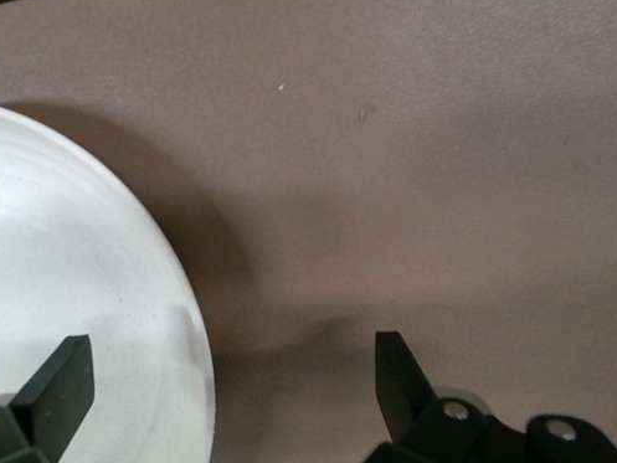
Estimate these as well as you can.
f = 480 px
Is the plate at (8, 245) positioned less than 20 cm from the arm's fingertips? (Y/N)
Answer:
Y
